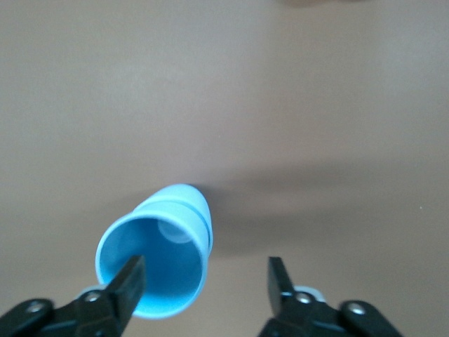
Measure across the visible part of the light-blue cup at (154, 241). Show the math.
Real span: about 7.7 cm
Edge pixels: (127, 214), (201, 288)
Span in pixels = sqrt((201 - 127)^2 + (288 - 214)^2) = 105 px
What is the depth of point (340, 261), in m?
0.361
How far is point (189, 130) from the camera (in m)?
0.327
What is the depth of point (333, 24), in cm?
31.1
